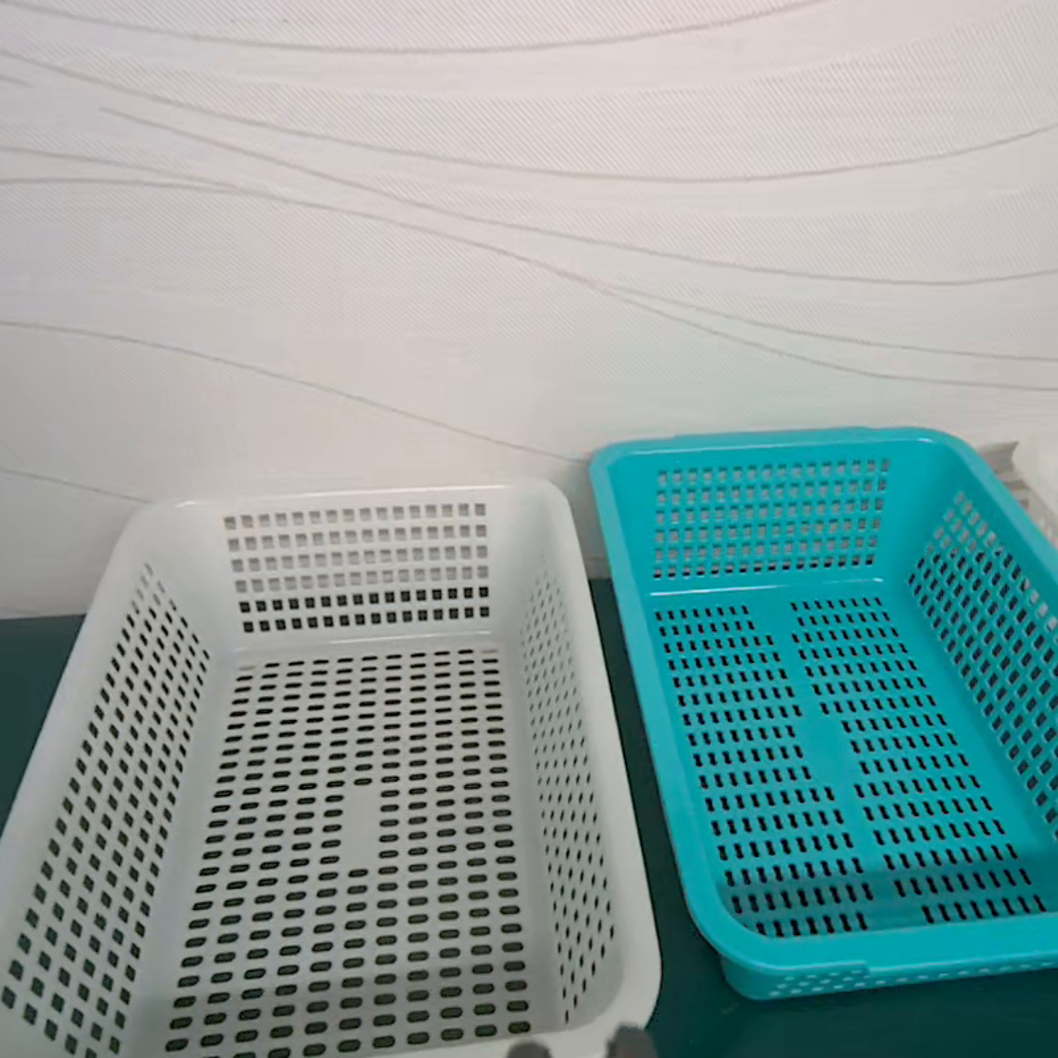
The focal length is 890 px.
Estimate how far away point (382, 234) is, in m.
0.506
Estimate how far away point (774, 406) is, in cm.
60.9
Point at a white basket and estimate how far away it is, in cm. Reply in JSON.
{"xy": [315, 885], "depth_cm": 46.9}
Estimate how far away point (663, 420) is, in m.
0.606
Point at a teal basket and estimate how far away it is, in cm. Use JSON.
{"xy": [949, 798], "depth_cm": 52.2}
